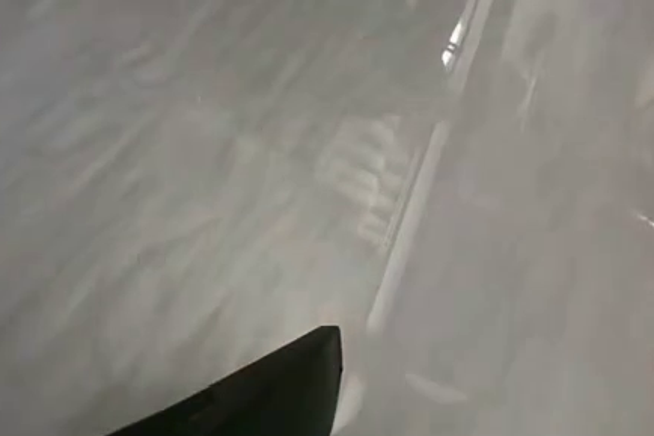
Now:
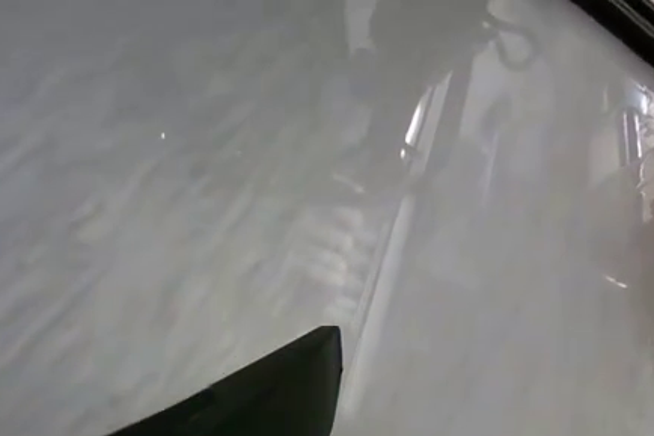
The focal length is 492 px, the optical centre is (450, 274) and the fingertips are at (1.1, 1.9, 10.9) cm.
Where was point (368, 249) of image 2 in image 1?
[400, 171]
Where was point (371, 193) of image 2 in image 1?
[404, 119]
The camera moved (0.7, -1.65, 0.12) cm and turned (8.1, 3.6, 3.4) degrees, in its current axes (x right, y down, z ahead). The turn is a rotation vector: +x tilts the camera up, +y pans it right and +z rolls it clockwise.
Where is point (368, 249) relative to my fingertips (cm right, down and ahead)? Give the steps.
In image 1: (400, 171)
Lens distortion: small
With the camera's turn undone = (400, 171) rotated by (-8.1, -3.6, -3.4) degrees = (366, 245)
Parallax in y = 245 - 249 = -4 px, too small to triangulate
Estimated depth ≈ 18.9 cm
Right of the camera = (x - centre x) * depth / focal length = (368 - 450) * 18.9 / 492 = -3.1 cm
Down from the camera = (y - centre y) * depth / focal length = (249 - 274) * 18.9 / 492 = -1.0 cm
From the fingertips = (right, down, depth) - fingertips = (-3.1, -1.0, 18.9) - (1.1, 1.9, 10.9) = (-4.2, -2.9, 8.0) cm
Would closing now pinch that exact spot? no
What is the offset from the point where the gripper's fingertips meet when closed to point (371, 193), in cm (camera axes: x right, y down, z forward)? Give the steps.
In image 1: (404, 119)
Lens distortion: small
With the camera's turn undone = (404, 119) rotated by (-8.1, -3.6, -3.4) degrees = (368, 195)
Parallax in x = 368 - 371 = -3 px, too small to triangulate
Estimated depth ≈ 20.1 cm
Right of the camera = (x - centre x) * depth / focal length = (371 - 450) * 20.1 / 492 = -3.2 cm
Down from the camera = (y - centre y) * depth / focal length = (193 - 274) * 20.1 / 492 = -3.3 cm
From the fingertips = (right, down, depth) - fingertips = (-3.2, -3.3, 20.1) - (1.1, 1.9, 10.9) = (-4.3, -5.2, 9.2) cm
Would closing now pinch that exact spot? no
